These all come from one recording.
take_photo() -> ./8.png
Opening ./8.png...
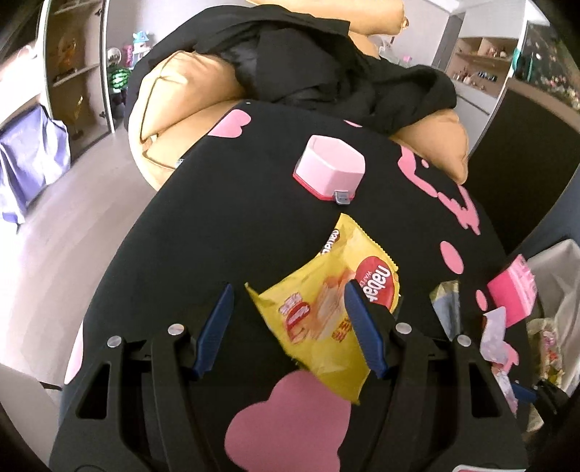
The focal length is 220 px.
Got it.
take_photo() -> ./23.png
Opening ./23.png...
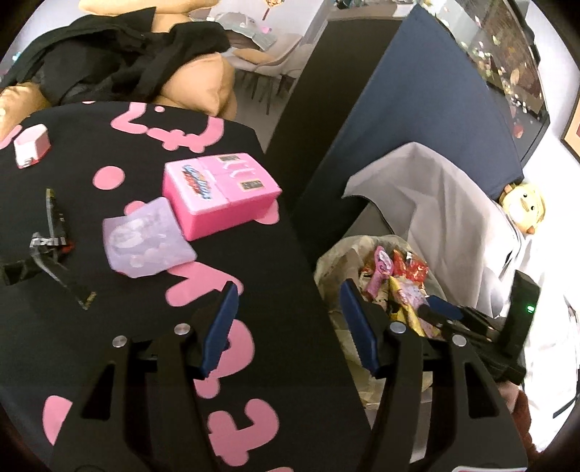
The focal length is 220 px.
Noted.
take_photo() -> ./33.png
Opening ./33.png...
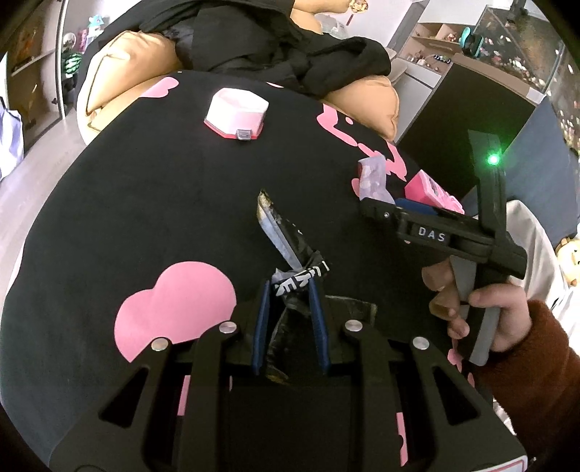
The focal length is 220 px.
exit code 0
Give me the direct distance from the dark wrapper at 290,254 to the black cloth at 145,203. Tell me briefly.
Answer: About 10.6 cm.
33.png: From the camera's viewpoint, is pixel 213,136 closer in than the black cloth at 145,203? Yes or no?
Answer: No.
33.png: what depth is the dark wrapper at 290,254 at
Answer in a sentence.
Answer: The depth is 14.0 cm.
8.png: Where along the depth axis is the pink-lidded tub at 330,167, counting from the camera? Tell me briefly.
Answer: Roughly 18.0 cm.
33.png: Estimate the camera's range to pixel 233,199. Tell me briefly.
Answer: Roughly 16.6 cm.
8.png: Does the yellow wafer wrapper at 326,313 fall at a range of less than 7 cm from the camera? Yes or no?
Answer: No.
